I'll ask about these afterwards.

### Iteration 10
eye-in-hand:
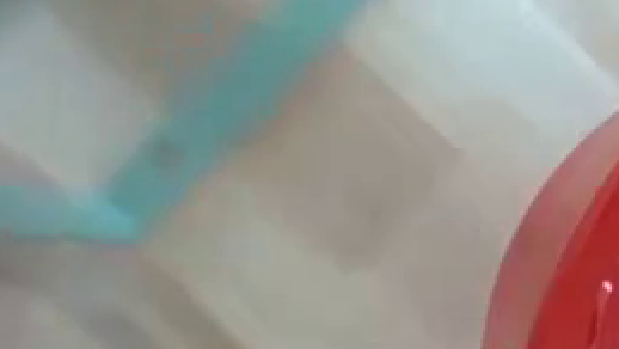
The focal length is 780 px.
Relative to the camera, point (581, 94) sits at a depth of 211 millimetres.
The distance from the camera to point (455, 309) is 203 millimetres.
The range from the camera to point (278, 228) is 207 millimetres.

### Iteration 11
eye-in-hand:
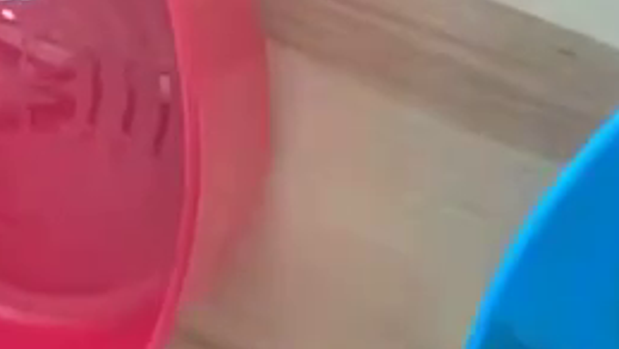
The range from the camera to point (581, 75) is 117 millimetres.

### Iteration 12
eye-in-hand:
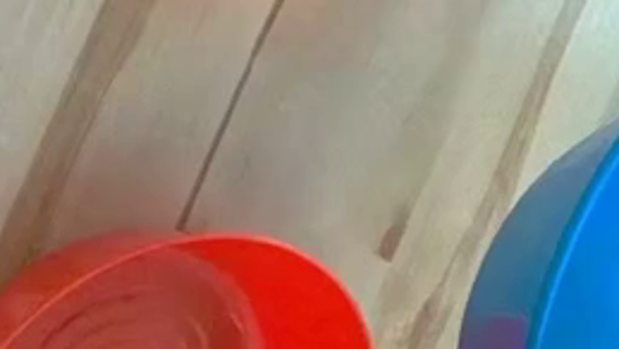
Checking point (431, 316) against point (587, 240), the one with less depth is point (587, 240).
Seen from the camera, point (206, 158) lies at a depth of 237 millimetres.

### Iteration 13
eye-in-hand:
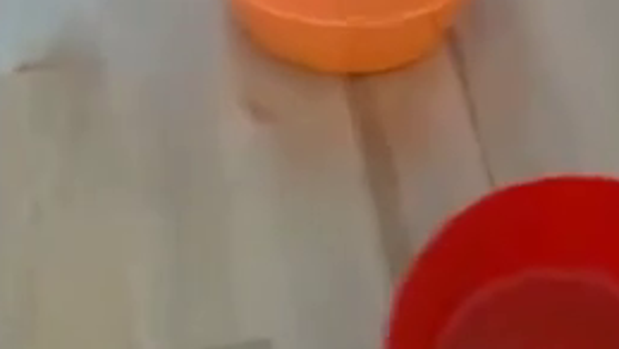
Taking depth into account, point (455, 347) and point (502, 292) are 26 millimetres apart.
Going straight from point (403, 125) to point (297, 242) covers 62 millimetres.
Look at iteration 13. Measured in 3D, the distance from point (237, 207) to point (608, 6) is 175 millimetres.
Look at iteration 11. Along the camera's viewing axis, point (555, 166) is 120 millimetres out.
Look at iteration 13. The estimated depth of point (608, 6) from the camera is 321 millimetres.
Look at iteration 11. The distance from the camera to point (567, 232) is 95 millimetres.
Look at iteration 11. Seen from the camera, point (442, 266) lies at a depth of 130 millimetres.
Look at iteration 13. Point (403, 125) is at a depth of 300 millimetres.
